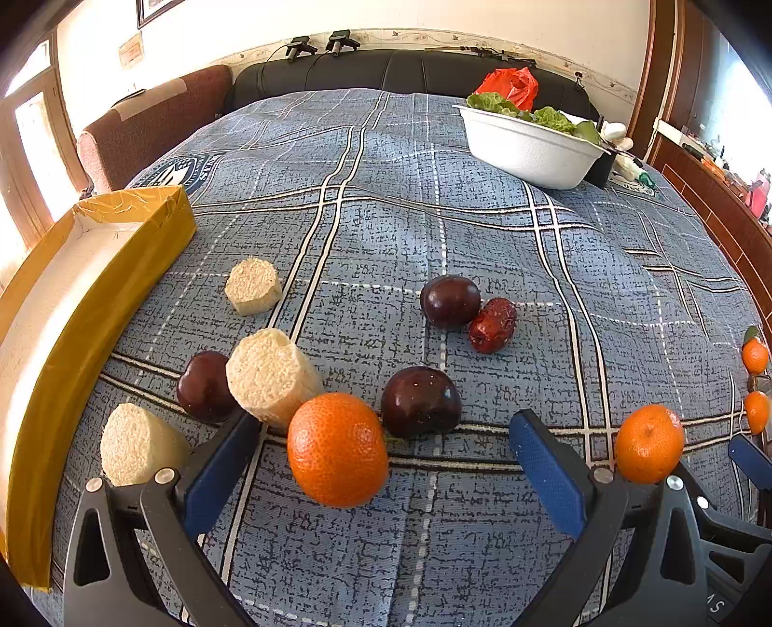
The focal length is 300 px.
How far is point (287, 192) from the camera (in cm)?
21.1
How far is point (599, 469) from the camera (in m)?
0.061
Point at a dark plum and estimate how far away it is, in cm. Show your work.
Position in the image: (419, 401)
Opposite edges: (380, 406), (459, 395)
Apparent size = sqrt((459 - 380)^2 + (406 - 395)^2) = 80 px
Physical size: about 2.9 cm
Depth = focal length * physical size / apparent size = 300 * 2.9 / 80 = 10.9 cm
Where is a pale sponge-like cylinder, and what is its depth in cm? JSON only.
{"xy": [271, 377], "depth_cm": 9.2}
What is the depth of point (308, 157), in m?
0.252
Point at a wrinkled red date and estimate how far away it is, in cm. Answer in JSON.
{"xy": [491, 329], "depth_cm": 12.1}
